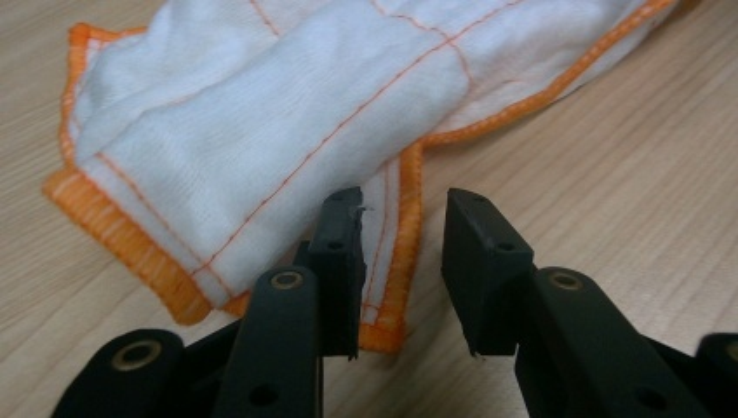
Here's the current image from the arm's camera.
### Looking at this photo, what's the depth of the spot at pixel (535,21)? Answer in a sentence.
It's 4.2 inches away.

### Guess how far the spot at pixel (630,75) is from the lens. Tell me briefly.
Roughly 5.3 inches from the viewpoint.

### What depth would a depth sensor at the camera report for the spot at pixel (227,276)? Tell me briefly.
3.5 inches, roughly.

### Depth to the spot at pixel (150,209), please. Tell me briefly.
3.3 inches from the camera.

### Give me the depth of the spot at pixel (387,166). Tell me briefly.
Around 4.1 inches.

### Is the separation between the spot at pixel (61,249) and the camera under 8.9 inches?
Yes.

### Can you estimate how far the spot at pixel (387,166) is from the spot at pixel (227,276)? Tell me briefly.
Straight line: 1.9 inches.

